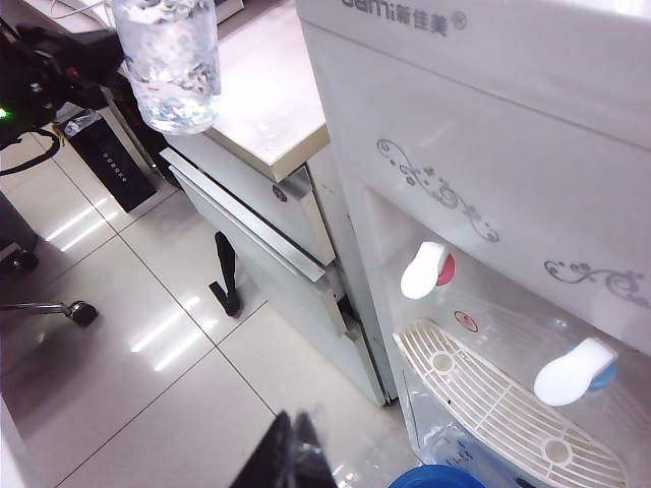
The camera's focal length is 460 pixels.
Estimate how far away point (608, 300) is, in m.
0.201
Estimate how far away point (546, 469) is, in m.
0.388
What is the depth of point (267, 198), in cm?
58.0
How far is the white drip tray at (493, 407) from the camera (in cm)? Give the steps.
Actual size ≈ 6.2 cm
Edge pixels: (486, 444), (526, 389)
Size in the image = √((526 − 486)² + (444 − 389)²) = 68 px
Distance from the camera = focal length × actual size / size in the image = 460 × 6.2 / 68 = 41.9 cm
